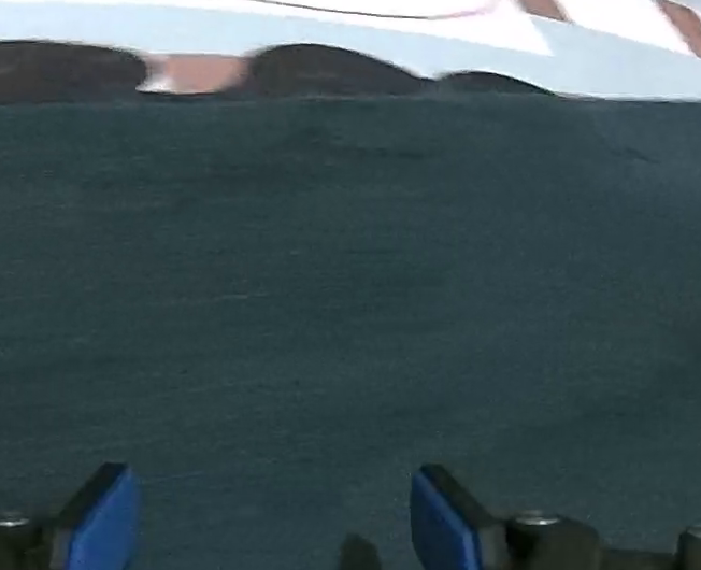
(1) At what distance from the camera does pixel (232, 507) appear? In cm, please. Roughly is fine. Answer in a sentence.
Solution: From the lens, pixel (232, 507) is about 17 cm away.
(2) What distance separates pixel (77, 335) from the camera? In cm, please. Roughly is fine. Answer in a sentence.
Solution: From where the picture was taken, pixel (77, 335) is about 18 cm away.
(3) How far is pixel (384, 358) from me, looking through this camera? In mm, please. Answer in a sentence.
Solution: From the lens, pixel (384, 358) is about 210 mm away.
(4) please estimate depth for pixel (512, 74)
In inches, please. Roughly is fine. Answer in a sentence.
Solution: Pixel (512, 74) is at a depth of 15 in.
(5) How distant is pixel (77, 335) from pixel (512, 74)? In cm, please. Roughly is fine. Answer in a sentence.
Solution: Pixel (512, 74) and pixel (77, 335) are 28 cm apart.
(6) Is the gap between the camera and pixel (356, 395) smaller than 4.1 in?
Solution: nope
